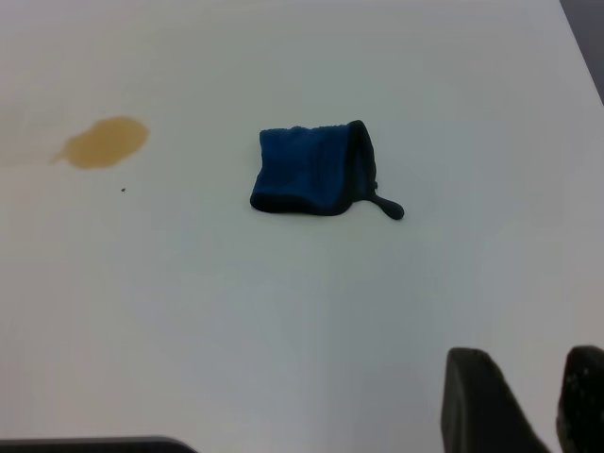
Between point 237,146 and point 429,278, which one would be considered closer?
point 429,278

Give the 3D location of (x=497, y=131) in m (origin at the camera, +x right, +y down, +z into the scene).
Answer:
(0.214, -0.107, 0.617)

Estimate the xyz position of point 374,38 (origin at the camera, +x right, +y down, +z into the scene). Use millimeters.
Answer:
(94, -236, 704)

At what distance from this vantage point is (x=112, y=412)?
1.521ft

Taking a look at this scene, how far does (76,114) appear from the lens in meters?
0.643

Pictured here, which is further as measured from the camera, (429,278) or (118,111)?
(118,111)

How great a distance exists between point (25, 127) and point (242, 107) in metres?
0.238

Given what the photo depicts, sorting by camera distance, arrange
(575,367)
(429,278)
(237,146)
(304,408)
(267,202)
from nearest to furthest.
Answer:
(575,367), (304,408), (429,278), (267,202), (237,146)

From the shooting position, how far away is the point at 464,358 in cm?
11.7

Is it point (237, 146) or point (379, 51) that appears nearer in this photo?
point (237, 146)

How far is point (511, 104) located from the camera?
0.638 metres

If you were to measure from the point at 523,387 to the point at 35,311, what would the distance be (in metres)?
0.420

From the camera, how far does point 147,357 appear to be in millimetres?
488

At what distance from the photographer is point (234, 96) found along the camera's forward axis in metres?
0.655

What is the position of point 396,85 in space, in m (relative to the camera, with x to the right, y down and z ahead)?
(0.114, -0.167, 0.659)

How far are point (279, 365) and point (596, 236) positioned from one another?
0.320 metres

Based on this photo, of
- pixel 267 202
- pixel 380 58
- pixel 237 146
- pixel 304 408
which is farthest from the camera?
pixel 380 58

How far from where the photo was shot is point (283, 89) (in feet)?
2.165

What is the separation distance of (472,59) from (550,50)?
95mm

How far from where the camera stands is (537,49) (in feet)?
2.250

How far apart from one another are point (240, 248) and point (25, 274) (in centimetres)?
19.8

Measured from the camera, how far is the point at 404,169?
59.2cm

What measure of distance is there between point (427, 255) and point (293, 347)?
0.154m
